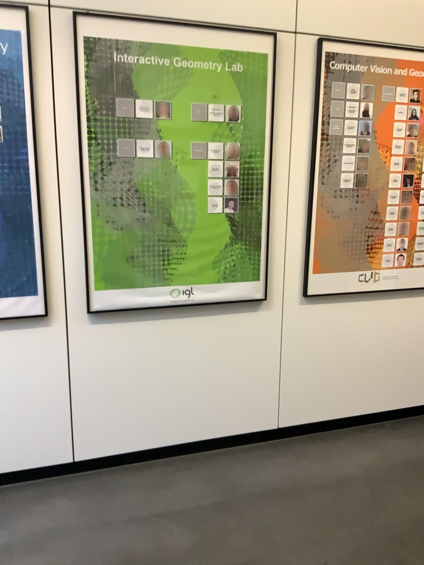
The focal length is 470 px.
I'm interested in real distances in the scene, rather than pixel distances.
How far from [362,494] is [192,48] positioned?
2.20 metres

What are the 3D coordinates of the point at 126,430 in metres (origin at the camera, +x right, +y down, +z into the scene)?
(-0.44, 0.79, 2.42)

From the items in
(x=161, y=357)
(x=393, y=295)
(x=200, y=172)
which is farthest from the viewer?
(x=393, y=295)

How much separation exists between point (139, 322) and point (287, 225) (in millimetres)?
906

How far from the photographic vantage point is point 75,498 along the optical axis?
216 centimetres

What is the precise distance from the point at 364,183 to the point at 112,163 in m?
1.32

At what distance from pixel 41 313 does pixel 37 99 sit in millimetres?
930

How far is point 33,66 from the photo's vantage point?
195 cm

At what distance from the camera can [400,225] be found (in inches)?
104

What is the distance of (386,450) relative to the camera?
2.59 metres

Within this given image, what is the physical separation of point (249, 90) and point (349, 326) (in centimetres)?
140

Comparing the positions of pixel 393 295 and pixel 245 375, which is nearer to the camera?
pixel 245 375

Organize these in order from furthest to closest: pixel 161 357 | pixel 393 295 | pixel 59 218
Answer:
pixel 393 295 → pixel 161 357 → pixel 59 218

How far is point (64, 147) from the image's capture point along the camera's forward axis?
6.70ft

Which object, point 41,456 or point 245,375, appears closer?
point 41,456

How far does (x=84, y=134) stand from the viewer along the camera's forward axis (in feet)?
6.72

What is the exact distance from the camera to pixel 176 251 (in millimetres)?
2281

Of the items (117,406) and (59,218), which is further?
(117,406)

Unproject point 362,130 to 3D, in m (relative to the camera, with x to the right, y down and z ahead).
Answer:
(0.78, -0.76, 2.45)

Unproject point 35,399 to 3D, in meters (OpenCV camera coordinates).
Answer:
(-0.83, 0.58, 2.24)

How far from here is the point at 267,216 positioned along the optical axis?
2.39 m

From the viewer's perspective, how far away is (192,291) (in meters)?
2.35

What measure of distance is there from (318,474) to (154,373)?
966mm
